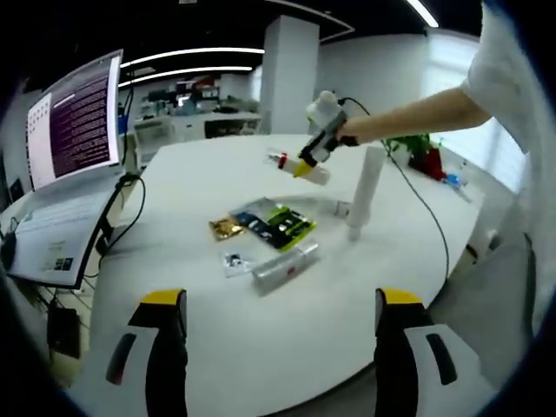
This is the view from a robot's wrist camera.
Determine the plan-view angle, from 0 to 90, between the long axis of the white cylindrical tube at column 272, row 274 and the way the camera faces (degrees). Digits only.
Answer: 48
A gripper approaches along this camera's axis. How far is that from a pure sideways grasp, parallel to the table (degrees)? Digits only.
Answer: 33
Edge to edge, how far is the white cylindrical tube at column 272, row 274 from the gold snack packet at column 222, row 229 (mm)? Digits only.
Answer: 110
